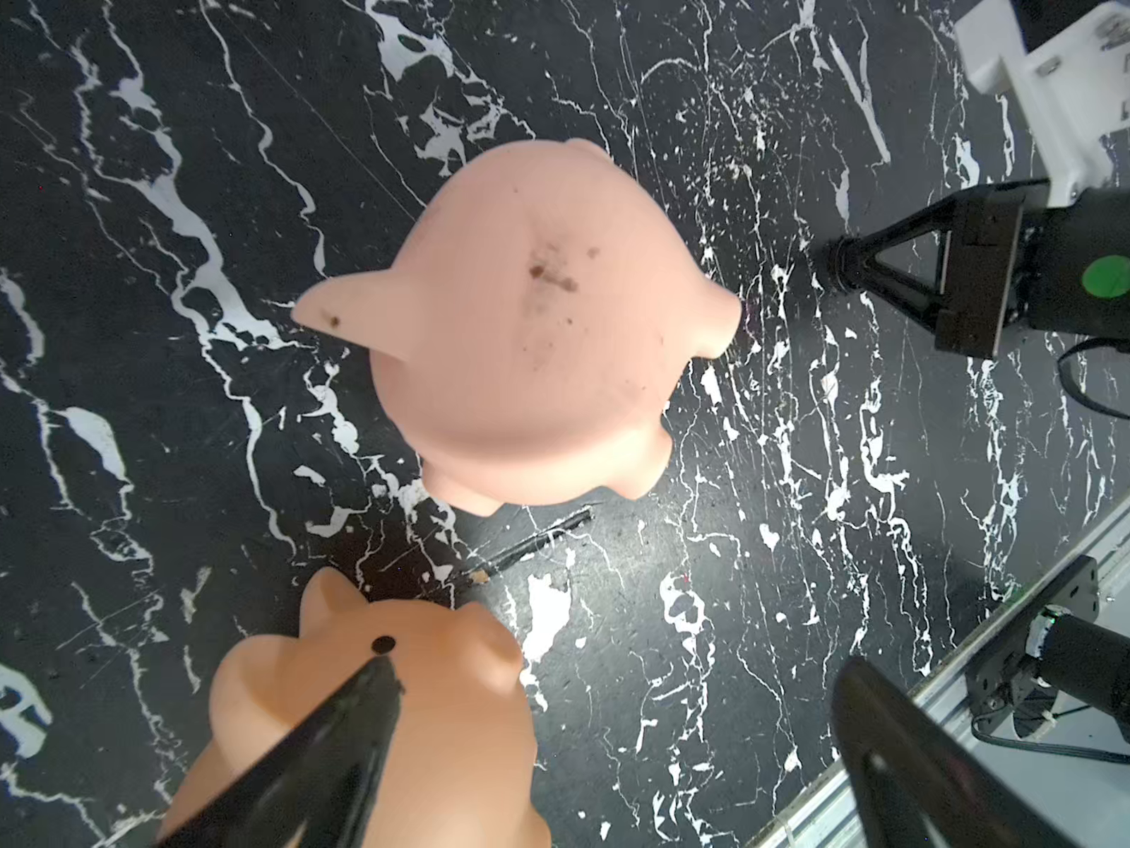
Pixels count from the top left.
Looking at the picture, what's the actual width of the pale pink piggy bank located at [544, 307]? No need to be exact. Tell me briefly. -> Maybe 95 millimeters.
